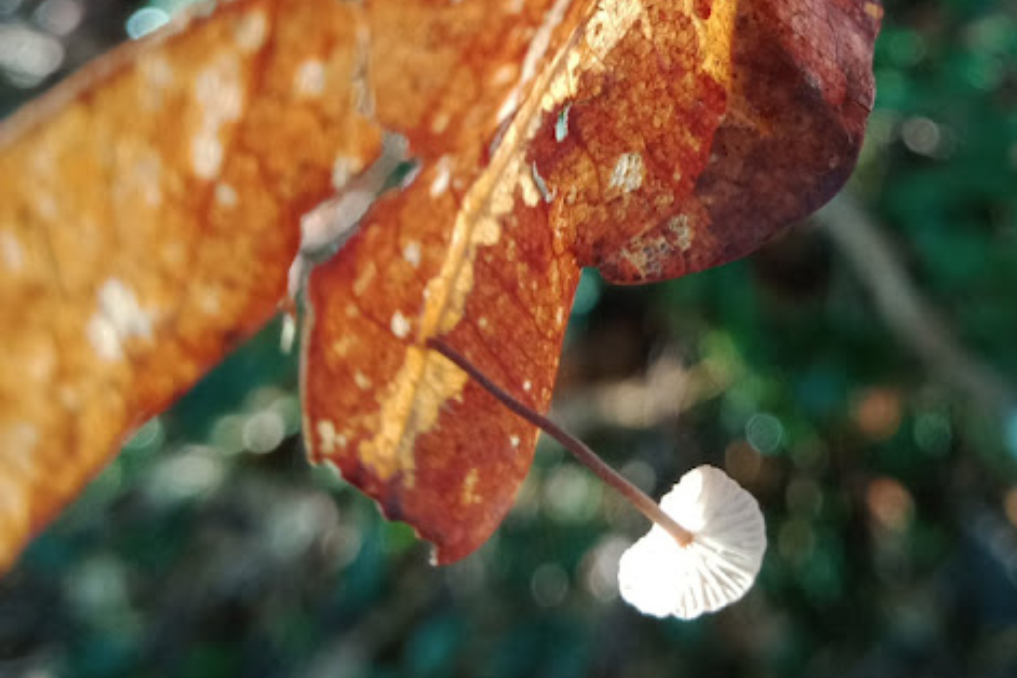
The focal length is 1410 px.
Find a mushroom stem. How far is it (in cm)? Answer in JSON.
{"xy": [568, 443], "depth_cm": 6.9}
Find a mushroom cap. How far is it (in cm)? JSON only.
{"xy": [704, 556], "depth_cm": 7.2}
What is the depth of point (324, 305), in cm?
7.2
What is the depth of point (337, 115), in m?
0.067
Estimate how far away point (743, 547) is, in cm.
7.2
